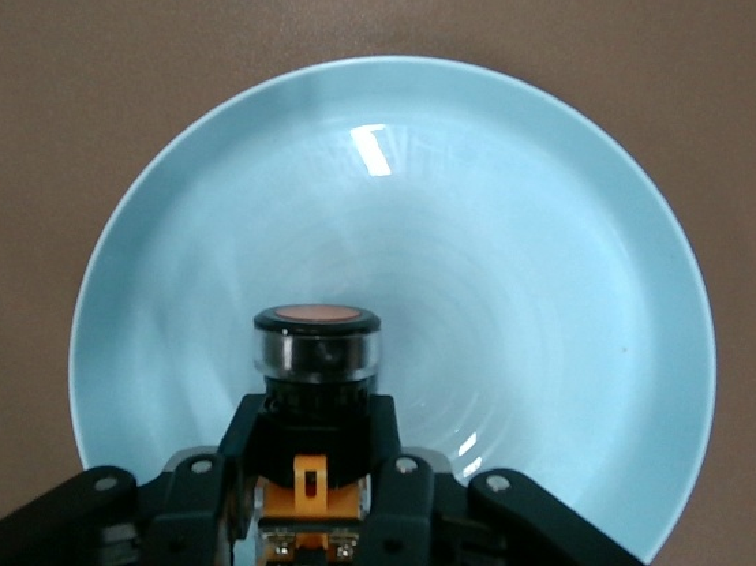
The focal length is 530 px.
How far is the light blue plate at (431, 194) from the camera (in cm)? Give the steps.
True size ≈ 17.7 cm
Edge pixels: (99, 240), (713, 336)
Size in pixels = √((713 − 99)² + (336 − 240)²) = 621 px
Distance = focal length × true size / size in pixels = 530 × 17.7 / 621 = 15.1 cm
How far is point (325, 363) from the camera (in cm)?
13.2
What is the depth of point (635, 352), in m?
0.162
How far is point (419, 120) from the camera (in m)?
0.158
